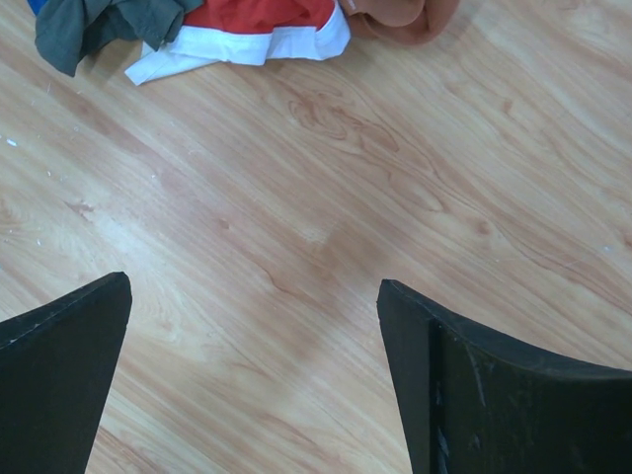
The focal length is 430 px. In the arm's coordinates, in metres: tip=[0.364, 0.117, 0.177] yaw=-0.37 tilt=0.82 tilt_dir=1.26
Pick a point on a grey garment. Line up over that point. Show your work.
Grey garment: at (80, 25)
Going straight down, the gripper lands at: (278, 246)
Error right in the picture: about -0.120 m
Error up in the picture: about 0.144 m
Picture right, in the arm's axes = (cos(yaw), sin(yaw)) = (cos(-0.37), sin(-0.37)) = (0.932, -0.362)
Picture up, in the arm's axes = (-sin(yaw), cos(yaw)) = (0.362, 0.932)
Move = error right * picture right + error up * picture up = -0.120 * (0.932, -0.362) + 0.144 * (0.362, 0.932) = (-0.060, 0.178) m
Goal = tip + move = (0.364, 0.117) + (-0.060, 0.178) = (0.304, 0.295) m
Length of the move = sqrt((-0.060)^2 + 0.178^2) = 0.188 m
Lined up before moving (within 0.02 m)? 0.188 >= 0.02, so no
